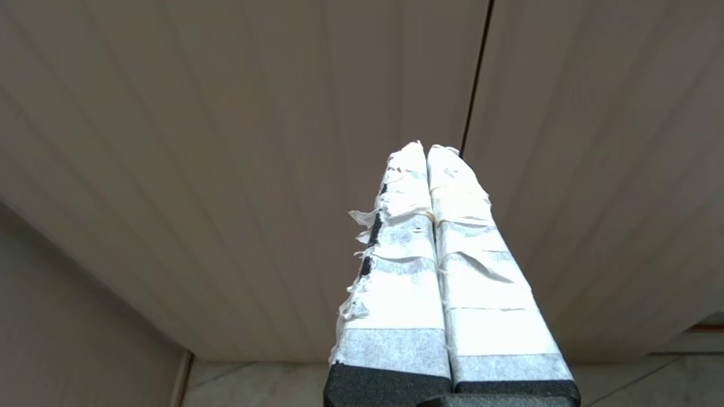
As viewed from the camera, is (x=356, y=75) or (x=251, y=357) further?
(x=251, y=357)

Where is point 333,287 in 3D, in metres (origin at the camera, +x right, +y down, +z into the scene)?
(-0.034, 0.106, 0.603)

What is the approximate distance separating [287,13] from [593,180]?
0.284 meters

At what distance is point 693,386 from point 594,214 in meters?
0.746

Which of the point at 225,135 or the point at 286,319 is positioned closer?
the point at 225,135

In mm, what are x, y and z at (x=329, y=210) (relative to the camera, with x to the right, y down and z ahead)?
(-29, 7, 443)

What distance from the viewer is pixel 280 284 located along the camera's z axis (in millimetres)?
599

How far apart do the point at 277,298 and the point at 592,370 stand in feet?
2.243

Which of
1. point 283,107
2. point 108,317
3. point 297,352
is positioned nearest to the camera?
point 283,107

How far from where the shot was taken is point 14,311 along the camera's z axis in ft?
1.771

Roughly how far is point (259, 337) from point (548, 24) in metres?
0.685

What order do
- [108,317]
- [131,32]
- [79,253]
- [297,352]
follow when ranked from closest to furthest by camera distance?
[131,32] < [79,253] < [108,317] < [297,352]

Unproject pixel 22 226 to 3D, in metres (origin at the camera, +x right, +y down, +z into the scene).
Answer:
(-0.371, 0.025, 0.532)

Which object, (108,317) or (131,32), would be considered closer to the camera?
(131,32)

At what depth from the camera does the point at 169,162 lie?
0.387 metres

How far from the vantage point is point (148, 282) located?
2.012 feet

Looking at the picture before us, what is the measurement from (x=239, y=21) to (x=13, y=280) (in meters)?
0.447

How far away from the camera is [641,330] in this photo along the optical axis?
0.745 m

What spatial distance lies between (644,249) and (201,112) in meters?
0.464

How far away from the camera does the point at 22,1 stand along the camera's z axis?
0.264m

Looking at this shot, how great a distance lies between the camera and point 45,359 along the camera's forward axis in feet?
1.940

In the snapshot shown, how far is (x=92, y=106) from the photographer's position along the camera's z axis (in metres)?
0.334

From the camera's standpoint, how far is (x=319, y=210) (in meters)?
0.444
